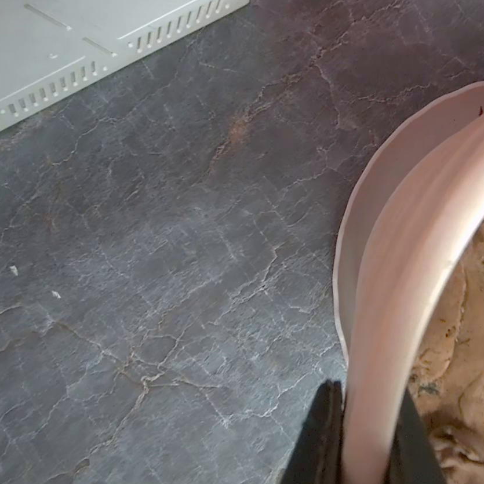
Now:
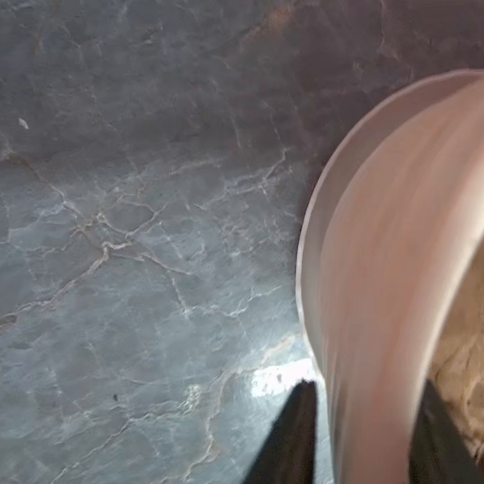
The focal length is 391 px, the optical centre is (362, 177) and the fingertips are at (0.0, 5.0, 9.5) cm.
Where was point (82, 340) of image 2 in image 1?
[145, 468]
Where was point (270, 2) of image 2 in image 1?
[228, 119]
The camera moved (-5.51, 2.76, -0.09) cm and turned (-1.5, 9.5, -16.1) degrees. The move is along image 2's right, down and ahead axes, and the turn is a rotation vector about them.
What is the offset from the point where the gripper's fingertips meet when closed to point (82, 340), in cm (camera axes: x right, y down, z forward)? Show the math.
Match in image 1: (145, 468)
Lens distortion: small
Without the rotation = (145, 468) rotated by (1.5, -9.5, 16.1) degrees = (-27, 401)
Disparity in x = -27 - 82 = -109 px
Pixels from centre = -27 - 362 = -389 px
Depth = (focal length · move right - pixels from centre · move ahead) / disparity = (391 · (-5.51) - (-389) · (-0.09)) / (-109) = (-2154.41 - 35.01) / (-109) = -2189.42 / (-109) = 20.1 cm
Right of the camera ≈ -14.5 cm
Down from the camera ≈ 7.8 cm
From the fingertips = (right, down, depth) - fingertips = (-14.5, 7.8, 20.1) - (0.0, 5.0, 9.5) = (-14.5, 2.8, 10.6) cm
Between the fingers? no
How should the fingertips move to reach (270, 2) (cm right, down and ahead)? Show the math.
Match in image 1: (228, 119)
Lens distortion: small
Without the rotation = (228, 119) rotated by (1.5, -9.5, 16.1) degrees = (176, 57)
Disparity in x = 176 - 270 = -94 px
Pixels from centre = 176 - 362 = -186 px
Depth = (focal length · move right - pixels from centre · move ahead) / disparity = (391 · (-5.51) - (-186) · (-0.09)) / (-94) = (-2154.41 - 16.74) / (-94) = -2171.15 / (-94) = 23.1 cm
Right of the camera ≈ -5.4 cm
Down from the camera ≈ -9.7 cm
From the fingertips = (right, down, depth) - fingertips = (-5.4, -9.7, 23.1) - (0.0, 5.0, 9.5) = (-5.4, -14.7, 13.6) cm
Between the fingers? no
